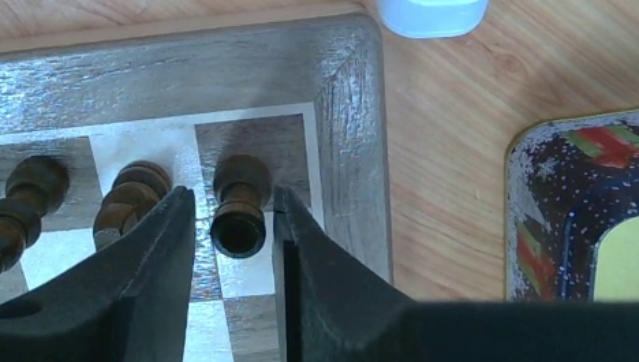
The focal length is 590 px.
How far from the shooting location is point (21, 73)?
0.495 ft

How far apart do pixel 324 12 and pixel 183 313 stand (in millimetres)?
86

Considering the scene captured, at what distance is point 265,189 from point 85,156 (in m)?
0.053

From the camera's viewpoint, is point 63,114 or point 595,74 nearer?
point 63,114

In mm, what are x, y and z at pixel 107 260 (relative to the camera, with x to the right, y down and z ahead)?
(-35, 13, 94)

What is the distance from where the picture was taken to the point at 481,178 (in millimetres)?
207

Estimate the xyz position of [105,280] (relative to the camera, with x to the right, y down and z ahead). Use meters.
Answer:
(-0.031, 0.015, 0.085)

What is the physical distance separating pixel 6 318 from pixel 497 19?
16.0 cm

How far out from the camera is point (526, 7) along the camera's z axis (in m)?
0.182

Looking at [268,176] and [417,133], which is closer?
[268,176]

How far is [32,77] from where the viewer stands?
152 mm

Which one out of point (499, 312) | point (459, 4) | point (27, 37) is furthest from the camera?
point (27, 37)

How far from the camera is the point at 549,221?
0.581 ft

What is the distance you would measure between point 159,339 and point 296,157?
0.082 m

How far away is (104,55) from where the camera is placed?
0.496ft

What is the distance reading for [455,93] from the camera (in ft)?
0.631

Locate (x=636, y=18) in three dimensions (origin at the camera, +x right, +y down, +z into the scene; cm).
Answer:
(9.7, -5.0, 18.7)

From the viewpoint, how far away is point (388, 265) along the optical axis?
0.189 meters

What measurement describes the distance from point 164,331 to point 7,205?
2.64 inches

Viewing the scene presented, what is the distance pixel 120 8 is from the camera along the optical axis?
170 millimetres

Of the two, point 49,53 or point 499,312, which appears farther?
point 49,53

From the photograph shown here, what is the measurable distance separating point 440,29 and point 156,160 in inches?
3.40

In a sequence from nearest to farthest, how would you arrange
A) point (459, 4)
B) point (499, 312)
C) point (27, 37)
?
point (499, 312)
point (459, 4)
point (27, 37)
